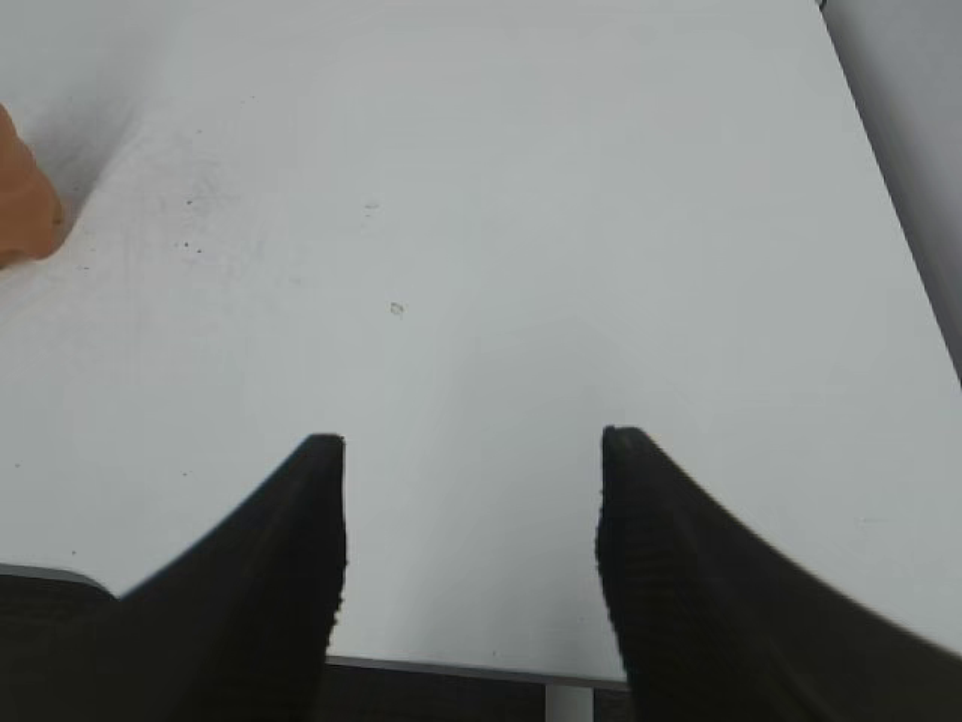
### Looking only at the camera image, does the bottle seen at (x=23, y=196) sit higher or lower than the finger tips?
higher

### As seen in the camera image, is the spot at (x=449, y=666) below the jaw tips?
yes

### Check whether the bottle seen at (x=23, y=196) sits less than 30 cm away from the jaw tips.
no

